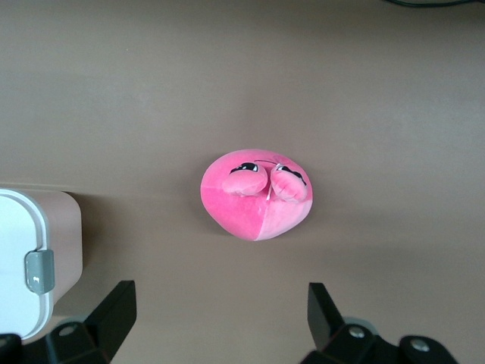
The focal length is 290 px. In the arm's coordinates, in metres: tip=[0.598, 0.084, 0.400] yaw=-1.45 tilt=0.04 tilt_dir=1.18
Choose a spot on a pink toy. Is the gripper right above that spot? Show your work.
Pink toy: at (256, 192)
Spot straight below the gripper: (241, 208)
Error right in the picture ≈ 0.020 m
Error up in the picture ≈ 0.026 m
Picture right, in the arm's axes = (cos(yaw), sin(yaw)) = (cos(-1.45), sin(-1.45)) = (0.121, -0.993)
Picture up, in the arm's axes = (-sin(yaw), cos(yaw)) = (0.993, 0.121)
Move = error right × picture right + error up × picture up = 0.020 × (0.121, -0.993) + 0.026 × (0.993, 0.121) = (0.028, -0.017) m
Target = tip + move = (0.598, 0.084) + (0.028, -0.017) = (0.626, 0.067) m
Distance to move = √(0.028² + (-0.017)²) = 0.033 m
Lined up (within 0.02 m)? 0.033 ≥ 0.02, so no
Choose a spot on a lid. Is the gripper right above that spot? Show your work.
Lid: at (26, 257)
Spot straight below the gripper: (241, 208)
Error right in the picture ≈ -0.315 m
Error up in the picture ≈ -0.071 m
Picture right, in the arm's axes = (cos(yaw), sin(yaw)) = (cos(-1.45), sin(-1.45)) = (0.121, -0.993)
Picture up, in the arm's axes = (-sin(yaw), cos(yaw)) = (0.993, 0.121)
Move = error right × picture right + error up × picture up = -0.315 × (0.121, -0.993) + (-0.071) × (0.993, 0.121) = (-0.109, 0.304) m
Target = tip + move = (0.598, 0.084) + (-0.109, 0.304) = (0.489, 0.388) m
Distance to move = √((-0.109)² + 0.304²) = 0.323 m
Lined up (within 0.02 m)? 0.323 ≥ 0.02, so no
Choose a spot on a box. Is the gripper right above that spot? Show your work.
Box: at (41, 248)
Spot straight below the gripper: (241, 208)
Error right in the picture ≈ -0.301 m
Error up in the picture ≈ -0.061 m
Picture right, in the arm's axes = (cos(yaw), sin(yaw)) = (cos(-1.45), sin(-1.45)) = (0.121, -0.993)
Picture up, in the arm's axes = (-sin(yaw), cos(yaw)) = (0.993, 0.121)
Move = error right × picture right + error up × picture up = -0.301 × (0.121, -0.993) + (-0.061) × (0.993, 0.121) = (-0.097, 0.292) m
Target = tip + move = (0.598, 0.084) + (-0.097, 0.292) = (0.501, 0.376) m
Distance to move = √((-0.097)² + 0.292²) = 0.308 m
Lined up (within 0.02 m)? 0.308 ≥ 0.02, so no
